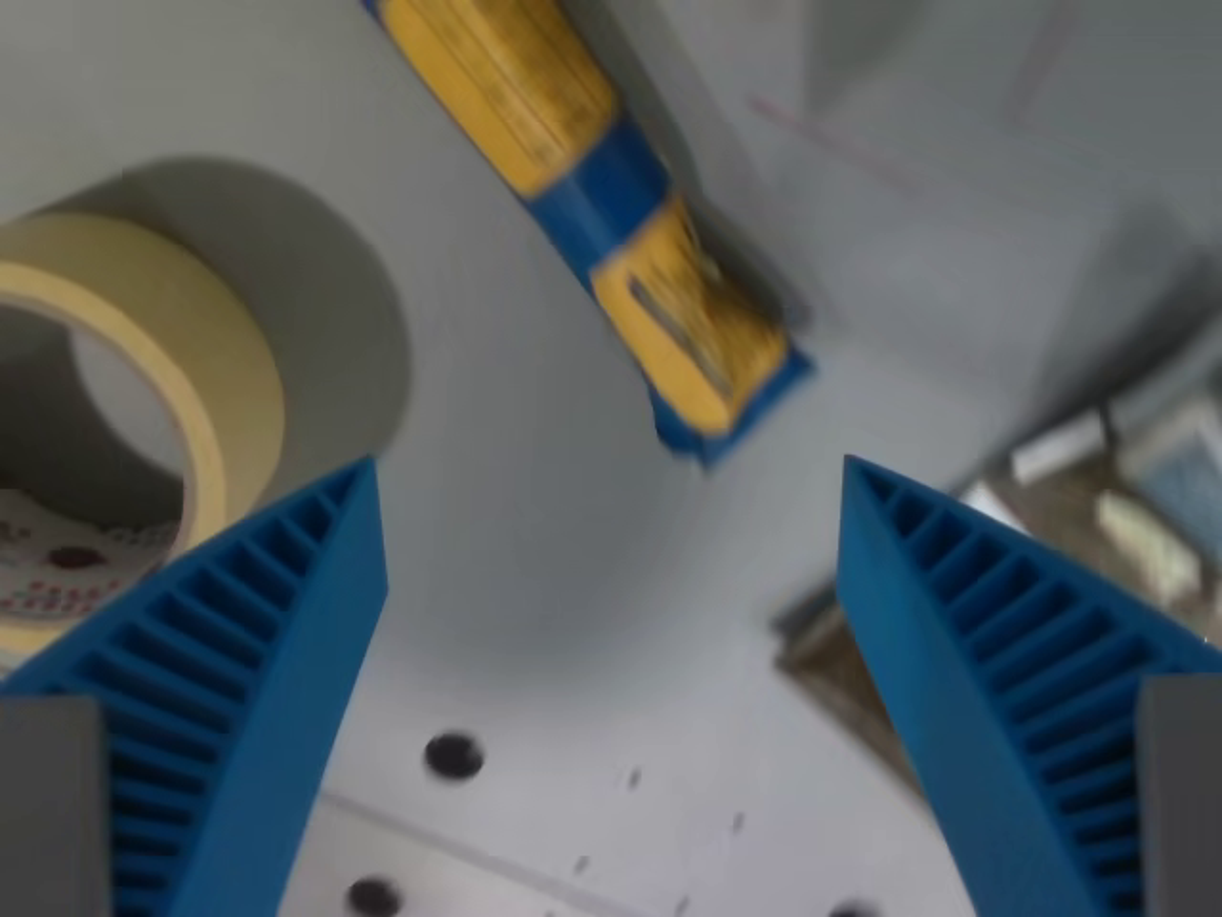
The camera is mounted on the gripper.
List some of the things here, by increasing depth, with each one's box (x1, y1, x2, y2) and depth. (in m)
yellow blue snack wrapper: [365, 0, 811, 464]; 0.241 m
beige masking tape roll: [0, 214, 284, 653]; 0.256 m

